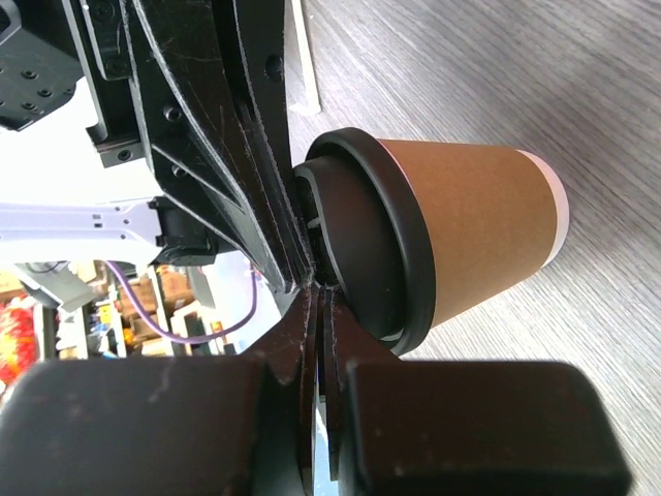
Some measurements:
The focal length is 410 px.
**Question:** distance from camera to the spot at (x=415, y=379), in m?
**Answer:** ~0.033 metres

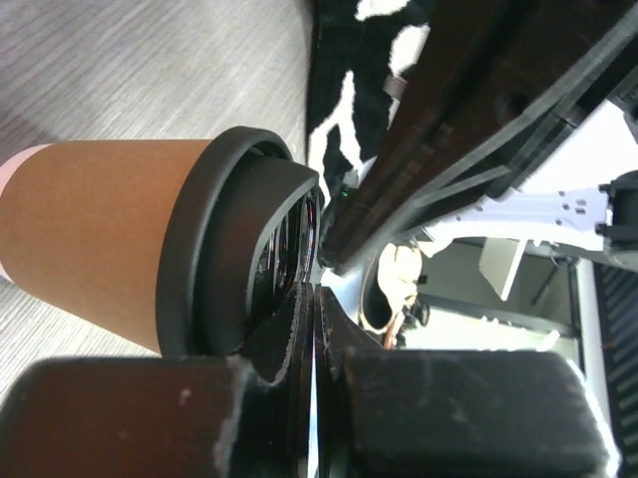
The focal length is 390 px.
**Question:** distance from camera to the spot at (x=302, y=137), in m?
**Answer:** ~0.416 metres

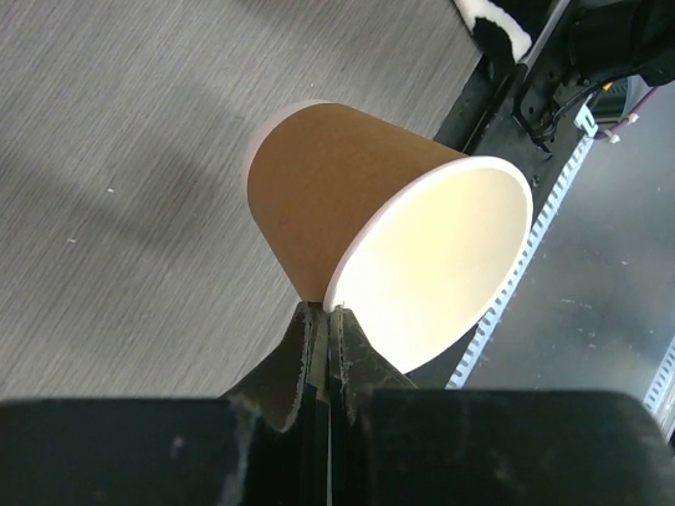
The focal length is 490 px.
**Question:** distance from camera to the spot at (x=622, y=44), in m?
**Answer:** ~0.394 metres

